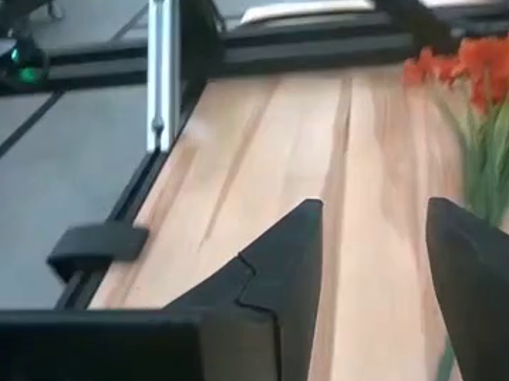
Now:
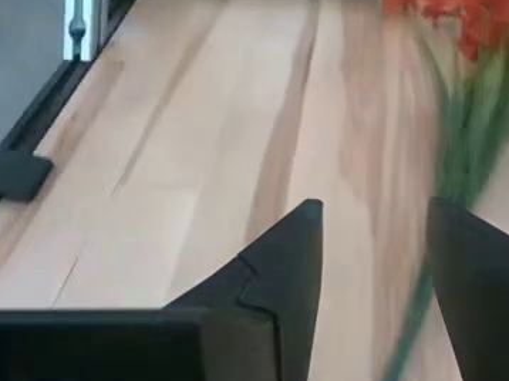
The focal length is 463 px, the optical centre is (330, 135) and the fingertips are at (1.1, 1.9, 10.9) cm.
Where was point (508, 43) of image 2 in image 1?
out of view
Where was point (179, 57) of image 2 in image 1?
[240, 139]
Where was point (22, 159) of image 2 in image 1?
[124, 229]
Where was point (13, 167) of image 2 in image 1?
[118, 235]
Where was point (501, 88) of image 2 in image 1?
out of view
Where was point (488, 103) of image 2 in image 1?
[500, 144]
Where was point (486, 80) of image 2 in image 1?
[497, 126]
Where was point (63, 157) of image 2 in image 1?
[156, 225]
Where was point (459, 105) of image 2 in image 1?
[477, 150]
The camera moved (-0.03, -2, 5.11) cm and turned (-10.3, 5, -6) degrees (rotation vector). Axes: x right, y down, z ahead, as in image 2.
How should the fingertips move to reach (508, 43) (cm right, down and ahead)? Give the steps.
In image 1: out of view, so can't triangulate
Depth ≈ 26.4 cm
Right of the camera = (x - centre x) · depth / focal length = (508 - 330) · 26.4 / 463 = 10.1 cm
Down from the camera = (y - centre y) · depth / focal length = (43 - 135) · 26.4 / 463 = -5.2 cm
From the fingertips = (right, down, depth) - fingertips = (10.1, -5.2, 26.4) - (1.1, 1.9, 10.9) = (9.0, -7.1, 15.5) cm
Between the fingers? no
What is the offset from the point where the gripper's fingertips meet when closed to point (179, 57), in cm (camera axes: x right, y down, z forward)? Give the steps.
In image 1: (240, 139)
Lens distortion: small
With the camera's turn undone = (240, 139) rotated by (10.3, -5, 6) degrees = (200, 42)
Parallax in x = 200 - 179 = 21 px
Pixels from centre = 200 - 330 = -130 px
Depth = (focal length · move right - pixels from centre · move ahead) / parallax = (463 · (-0.03) - (-130) · 5.11) / 21 = (-13.89 - (-664.3)) / 21 = 650.41 / 21 = 31.0 cm
Right of the camera = (x - centre x) · depth / focal length = (179 - 330) · 31.0 / 463 = -10.1 cm
Down from the camera = (y - centre y) · depth / focal length = (57 - 135) · 31.0 / 463 = -5.2 cm
From the fingertips = (right, down, depth) - fingertips = (-10.1, -5.2, 31.0) - (1.1, 1.9, 10.9) = (-11.2, -7.1, 20.1) cm
Between the fingers? no
